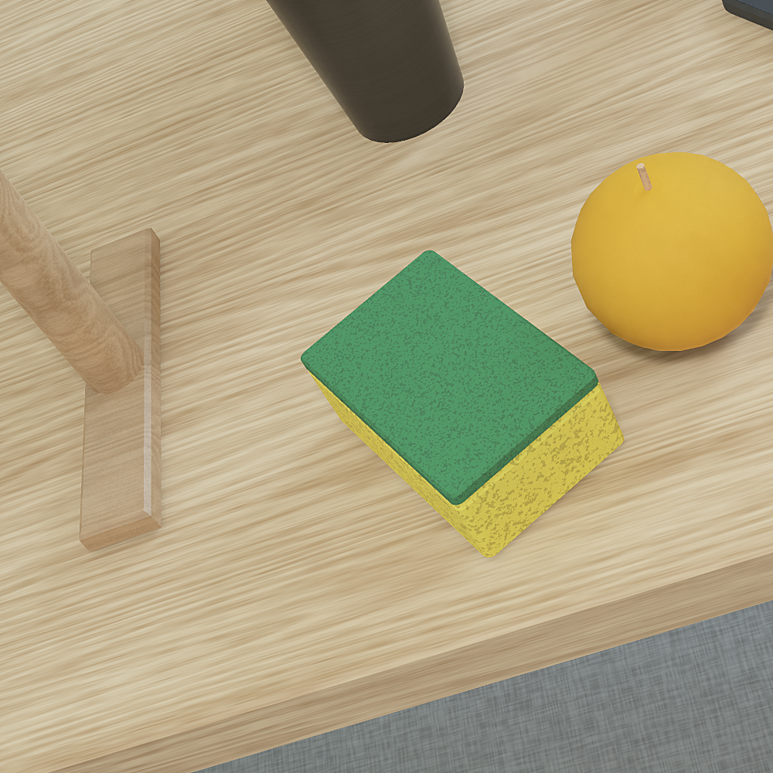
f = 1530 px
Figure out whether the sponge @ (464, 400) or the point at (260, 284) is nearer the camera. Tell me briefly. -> The nearer one is the sponge @ (464, 400).
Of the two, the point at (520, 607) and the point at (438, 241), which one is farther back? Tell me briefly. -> It would be the point at (438, 241).
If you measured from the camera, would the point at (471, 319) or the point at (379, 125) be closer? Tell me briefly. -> The point at (471, 319), I think.
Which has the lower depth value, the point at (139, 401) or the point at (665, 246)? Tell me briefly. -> The point at (665, 246) is nearer.
